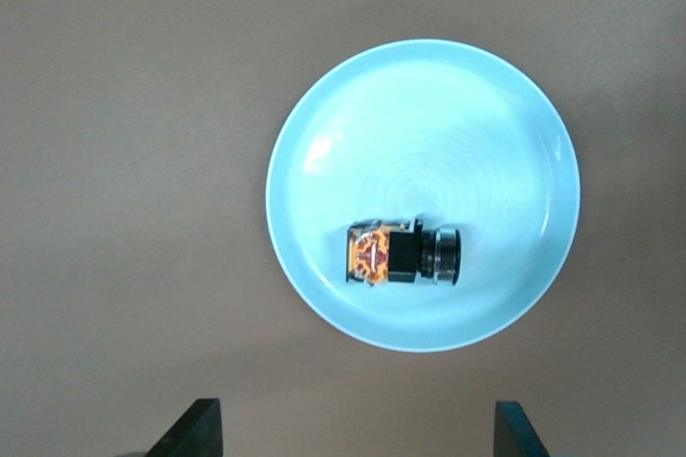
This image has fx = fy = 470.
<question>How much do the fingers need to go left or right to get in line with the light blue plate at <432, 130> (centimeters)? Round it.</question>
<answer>4 right</answer>
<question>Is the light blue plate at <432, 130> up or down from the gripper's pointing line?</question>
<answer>up</answer>
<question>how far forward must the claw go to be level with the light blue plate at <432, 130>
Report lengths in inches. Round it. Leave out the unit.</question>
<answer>5</answer>
